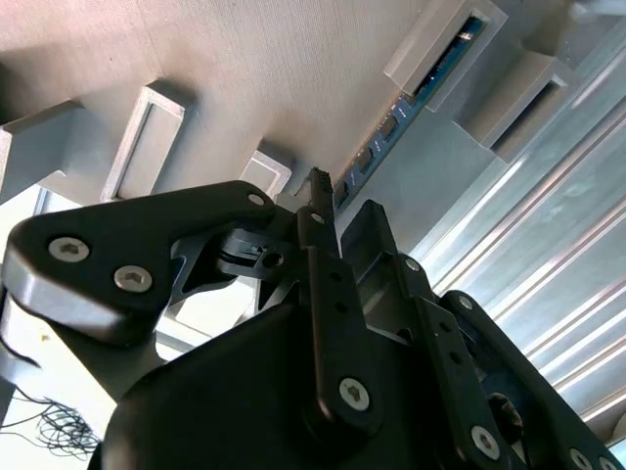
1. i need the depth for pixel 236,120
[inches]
6.3 in
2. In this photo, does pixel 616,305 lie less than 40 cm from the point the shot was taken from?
yes
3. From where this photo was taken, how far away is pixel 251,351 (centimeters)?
7.3 cm
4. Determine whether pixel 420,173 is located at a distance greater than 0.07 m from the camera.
yes
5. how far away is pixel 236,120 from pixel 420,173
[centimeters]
8.2 cm
